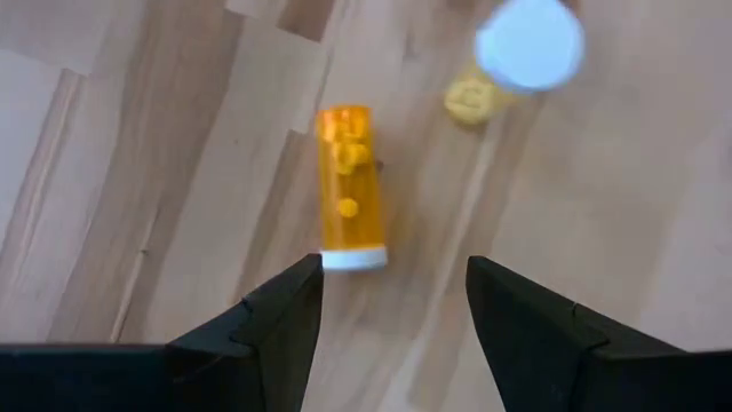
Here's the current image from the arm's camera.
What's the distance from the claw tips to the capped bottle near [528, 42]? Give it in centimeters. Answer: 7.3 centimetres
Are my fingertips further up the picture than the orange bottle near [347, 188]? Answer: no
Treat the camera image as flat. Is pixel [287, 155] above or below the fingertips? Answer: above
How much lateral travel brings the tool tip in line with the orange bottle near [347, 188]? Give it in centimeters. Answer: left by 1.8 centimetres
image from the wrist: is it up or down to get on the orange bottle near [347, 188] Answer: up
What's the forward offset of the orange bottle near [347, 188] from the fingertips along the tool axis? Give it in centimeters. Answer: 3.8 centimetres
